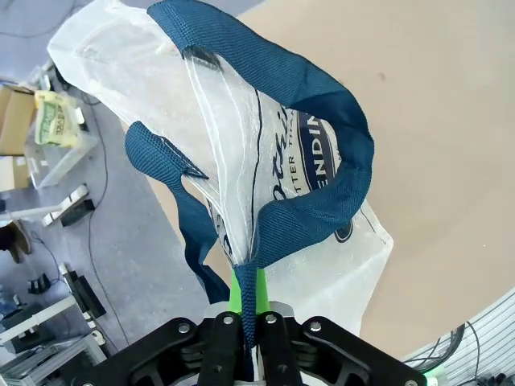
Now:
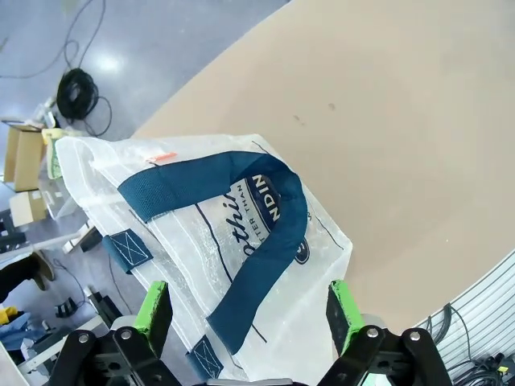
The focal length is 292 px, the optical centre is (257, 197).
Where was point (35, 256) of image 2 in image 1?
[13, 227]
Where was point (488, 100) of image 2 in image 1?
out of view
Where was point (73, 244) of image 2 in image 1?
[53, 218]
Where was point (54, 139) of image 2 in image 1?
[46, 102]
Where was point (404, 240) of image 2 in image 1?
[444, 241]
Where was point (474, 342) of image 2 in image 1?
[483, 358]
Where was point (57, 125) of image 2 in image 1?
[52, 89]
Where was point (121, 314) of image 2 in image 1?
[97, 296]
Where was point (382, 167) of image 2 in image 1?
[431, 154]
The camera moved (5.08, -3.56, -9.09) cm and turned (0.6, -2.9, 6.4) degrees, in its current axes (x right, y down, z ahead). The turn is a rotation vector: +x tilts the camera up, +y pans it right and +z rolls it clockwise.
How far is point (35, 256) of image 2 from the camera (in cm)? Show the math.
In image 1: (13, 227)
Lens distortion: too large to triangulate
Estimated depth ≈ 183.0 cm
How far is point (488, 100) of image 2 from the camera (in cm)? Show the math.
In image 1: out of view, so can't triangulate
Estimated depth ≈ 36.2 cm
